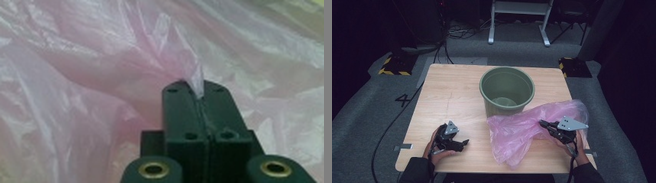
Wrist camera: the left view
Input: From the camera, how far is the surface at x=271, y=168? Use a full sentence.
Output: Measured from the camera, the surface at x=271, y=168 is 2.8in away.
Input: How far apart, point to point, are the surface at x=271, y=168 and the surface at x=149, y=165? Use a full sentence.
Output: The estimated distance from the surface at x=149, y=165 to the surface at x=271, y=168 is 0.9in.
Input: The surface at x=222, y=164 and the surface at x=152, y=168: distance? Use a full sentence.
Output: Measured point to point, the surface at x=222, y=164 and the surface at x=152, y=168 are 0.6in apart.
